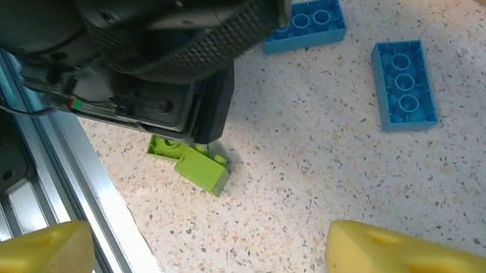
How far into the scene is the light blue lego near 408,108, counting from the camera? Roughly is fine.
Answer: Approximately 0.27m.
